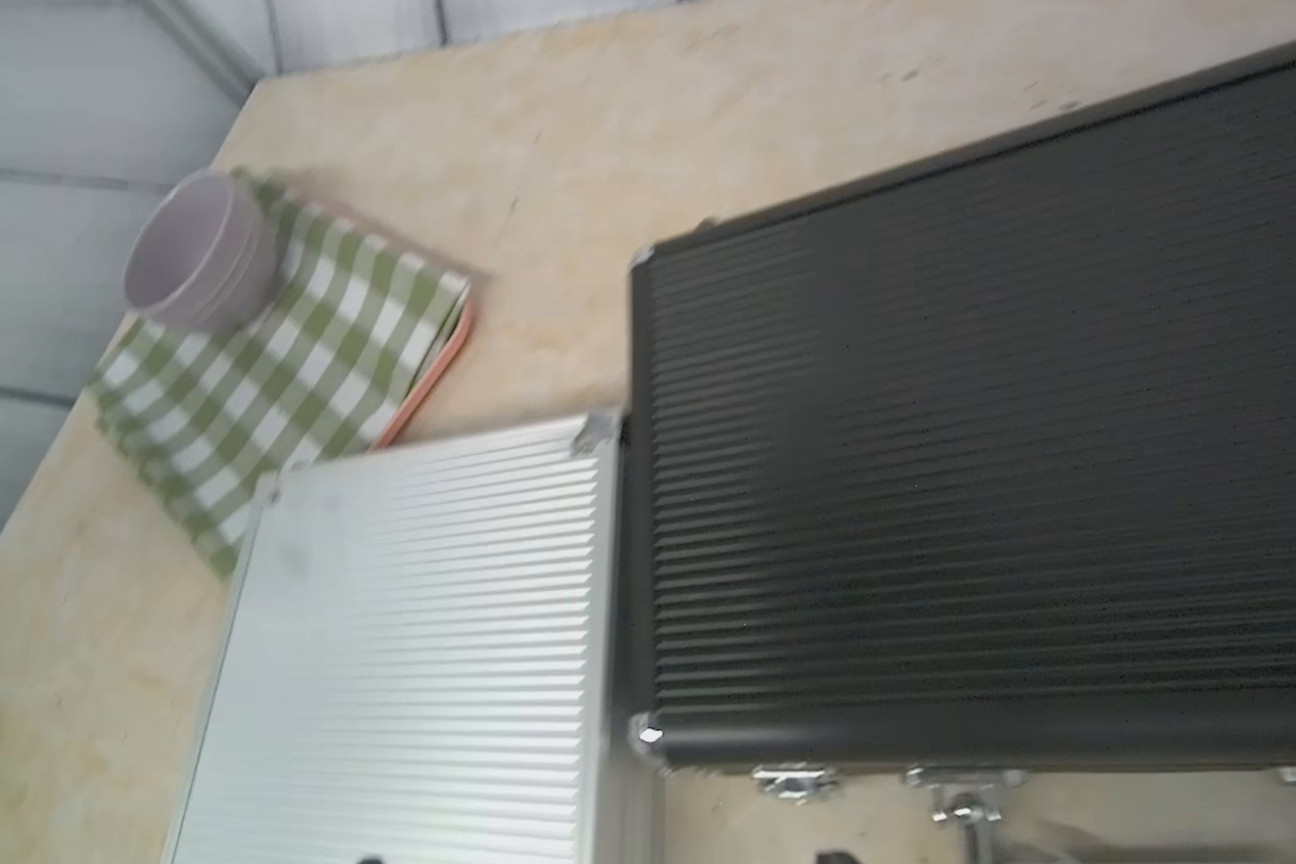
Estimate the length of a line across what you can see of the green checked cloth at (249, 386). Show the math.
Actual span ≈ 21.7 cm
Edge pixels: (164, 508), (360, 230)
Span in pixels = √((360 - 164)² + (508 - 230)²) = 340 px
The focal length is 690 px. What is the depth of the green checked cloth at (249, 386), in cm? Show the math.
Depth = focal length · actual span / span in pixels = 690 · 21.7 / 340 = 44.0 cm
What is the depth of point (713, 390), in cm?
25.6
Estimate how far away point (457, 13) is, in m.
0.546
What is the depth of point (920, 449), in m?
0.216
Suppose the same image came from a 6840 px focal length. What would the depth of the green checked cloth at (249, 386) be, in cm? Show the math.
Depth = focal length · actual span / span in pixels = 6840 · 21.7 / 340 = 436.6 cm
